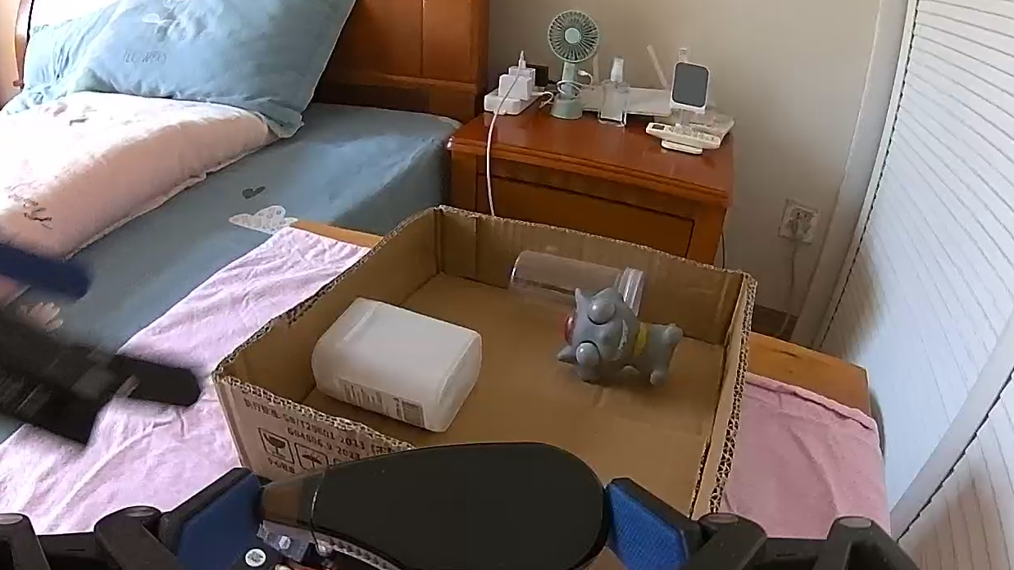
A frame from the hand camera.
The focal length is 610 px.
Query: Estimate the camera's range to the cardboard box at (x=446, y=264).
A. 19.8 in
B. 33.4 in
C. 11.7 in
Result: A
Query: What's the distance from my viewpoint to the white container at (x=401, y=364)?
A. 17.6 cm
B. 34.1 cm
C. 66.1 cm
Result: B
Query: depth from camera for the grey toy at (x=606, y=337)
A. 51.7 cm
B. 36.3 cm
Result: B
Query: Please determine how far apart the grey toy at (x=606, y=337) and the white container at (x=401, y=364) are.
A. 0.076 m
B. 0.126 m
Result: B
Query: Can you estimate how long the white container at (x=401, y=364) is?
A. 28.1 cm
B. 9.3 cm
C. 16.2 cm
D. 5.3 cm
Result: B
